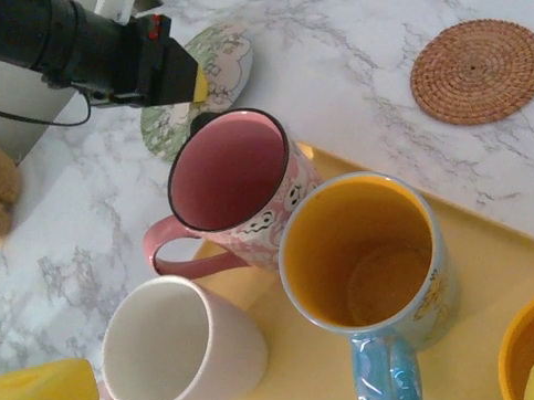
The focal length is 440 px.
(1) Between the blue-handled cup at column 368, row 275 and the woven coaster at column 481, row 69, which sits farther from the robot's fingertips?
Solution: the woven coaster
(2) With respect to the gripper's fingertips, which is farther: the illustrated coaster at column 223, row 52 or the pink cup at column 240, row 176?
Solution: the illustrated coaster
